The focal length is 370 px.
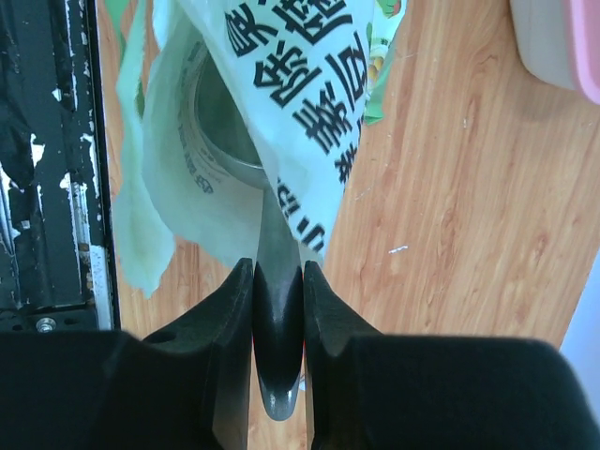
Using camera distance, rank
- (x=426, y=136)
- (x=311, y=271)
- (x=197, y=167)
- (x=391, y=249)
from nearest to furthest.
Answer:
(x=311, y=271) < (x=197, y=167) < (x=426, y=136) < (x=391, y=249)

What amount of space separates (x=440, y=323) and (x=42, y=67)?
20.07 inches

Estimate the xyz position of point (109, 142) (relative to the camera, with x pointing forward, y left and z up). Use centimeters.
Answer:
(27.4, 14.2, 6.1)

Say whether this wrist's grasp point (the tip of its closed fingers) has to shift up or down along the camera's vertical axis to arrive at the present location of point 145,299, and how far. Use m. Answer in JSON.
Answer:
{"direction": "down", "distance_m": 0.050}

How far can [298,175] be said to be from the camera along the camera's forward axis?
142mm

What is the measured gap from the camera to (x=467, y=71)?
0.374 m

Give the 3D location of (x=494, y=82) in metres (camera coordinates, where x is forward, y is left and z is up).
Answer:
(0.392, -0.214, 0.153)

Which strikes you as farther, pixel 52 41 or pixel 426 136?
pixel 426 136

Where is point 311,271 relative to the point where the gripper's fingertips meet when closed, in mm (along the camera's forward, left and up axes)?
(-21, -11, 2)

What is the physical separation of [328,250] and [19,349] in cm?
35.7

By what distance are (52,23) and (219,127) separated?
0.170m

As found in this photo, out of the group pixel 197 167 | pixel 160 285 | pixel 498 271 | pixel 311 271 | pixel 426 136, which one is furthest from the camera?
pixel 498 271

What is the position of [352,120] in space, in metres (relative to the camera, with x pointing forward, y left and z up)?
(0.159, -0.024, 0.045)

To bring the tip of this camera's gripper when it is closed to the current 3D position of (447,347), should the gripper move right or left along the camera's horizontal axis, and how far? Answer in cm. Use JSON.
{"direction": "right", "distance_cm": 2.0}

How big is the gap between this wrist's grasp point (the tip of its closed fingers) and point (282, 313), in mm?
35

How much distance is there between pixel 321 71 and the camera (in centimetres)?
14.8

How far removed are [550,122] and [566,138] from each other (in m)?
0.043

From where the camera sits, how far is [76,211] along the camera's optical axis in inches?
11.08

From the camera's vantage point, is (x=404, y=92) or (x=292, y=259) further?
(x=404, y=92)

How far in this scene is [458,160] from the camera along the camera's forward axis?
1.348ft

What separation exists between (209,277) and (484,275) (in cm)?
37.4

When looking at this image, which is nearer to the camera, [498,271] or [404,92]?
[404,92]

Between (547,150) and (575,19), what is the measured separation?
0.665 feet

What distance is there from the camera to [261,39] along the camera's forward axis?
146 mm

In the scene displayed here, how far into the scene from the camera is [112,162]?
279mm

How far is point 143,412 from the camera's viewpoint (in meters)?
0.030

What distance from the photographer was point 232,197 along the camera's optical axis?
171 millimetres
